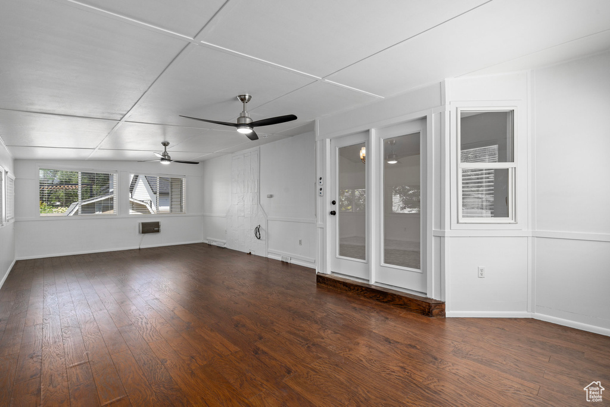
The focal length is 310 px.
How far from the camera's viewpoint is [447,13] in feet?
7.17

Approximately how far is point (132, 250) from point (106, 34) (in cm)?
739

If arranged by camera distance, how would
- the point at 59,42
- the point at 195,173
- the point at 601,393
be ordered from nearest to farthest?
the point at 601,393
the point at 59,42
the point at 195,173

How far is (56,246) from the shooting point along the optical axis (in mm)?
7590

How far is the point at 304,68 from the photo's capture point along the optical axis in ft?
10.0

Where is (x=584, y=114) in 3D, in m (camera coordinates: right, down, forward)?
(2.72, -0.87, 3.00)

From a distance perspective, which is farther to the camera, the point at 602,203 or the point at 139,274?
the point at 139,274

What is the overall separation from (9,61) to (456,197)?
4.40 meters

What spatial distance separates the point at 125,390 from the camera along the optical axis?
2070 millimetres

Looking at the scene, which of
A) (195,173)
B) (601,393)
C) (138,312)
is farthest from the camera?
(195,173)

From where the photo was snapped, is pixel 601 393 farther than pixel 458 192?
No

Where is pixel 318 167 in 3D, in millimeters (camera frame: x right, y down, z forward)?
(215, -575, 4957)

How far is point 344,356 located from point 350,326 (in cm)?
63

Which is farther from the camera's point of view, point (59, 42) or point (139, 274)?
point (139, 274)

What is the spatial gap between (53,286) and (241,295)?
3067 millimetres

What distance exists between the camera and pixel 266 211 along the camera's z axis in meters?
7.25

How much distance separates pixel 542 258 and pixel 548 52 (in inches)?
79.9

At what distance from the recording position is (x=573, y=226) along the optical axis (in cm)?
306

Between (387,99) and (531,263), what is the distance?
250 centimetres

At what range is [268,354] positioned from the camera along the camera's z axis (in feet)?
8.36

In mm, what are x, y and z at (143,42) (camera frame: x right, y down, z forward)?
(-1270, -1263, 2422)

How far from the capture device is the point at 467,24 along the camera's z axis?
2332 millimetres

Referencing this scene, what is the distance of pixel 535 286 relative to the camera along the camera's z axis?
10.7ft
